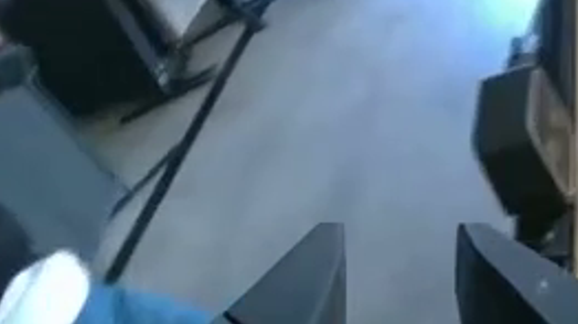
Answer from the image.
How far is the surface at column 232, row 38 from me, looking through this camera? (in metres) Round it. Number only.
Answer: 2.88
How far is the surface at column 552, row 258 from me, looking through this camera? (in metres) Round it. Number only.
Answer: 0.28
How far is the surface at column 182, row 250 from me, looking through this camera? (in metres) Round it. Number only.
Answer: 1.96
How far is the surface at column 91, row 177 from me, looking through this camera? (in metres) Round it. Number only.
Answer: 2.30
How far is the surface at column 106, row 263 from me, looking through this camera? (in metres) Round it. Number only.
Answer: 2.12
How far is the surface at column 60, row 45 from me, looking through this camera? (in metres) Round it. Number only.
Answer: 2.78
